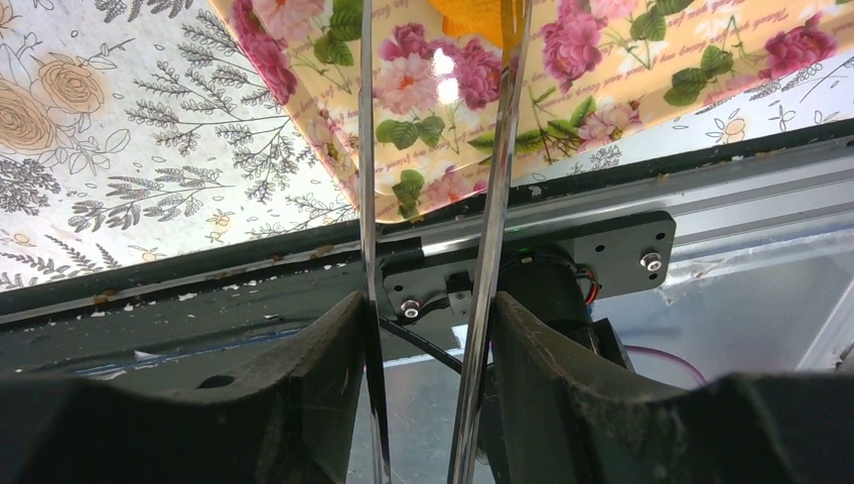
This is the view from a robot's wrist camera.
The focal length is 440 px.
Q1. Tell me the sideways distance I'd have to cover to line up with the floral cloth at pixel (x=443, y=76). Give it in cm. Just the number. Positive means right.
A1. +0.7

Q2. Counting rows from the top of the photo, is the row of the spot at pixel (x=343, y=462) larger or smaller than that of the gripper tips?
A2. larger

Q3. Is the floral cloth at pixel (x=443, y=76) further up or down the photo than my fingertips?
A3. up

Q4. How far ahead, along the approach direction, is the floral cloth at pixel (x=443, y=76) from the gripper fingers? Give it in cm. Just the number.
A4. 12.3

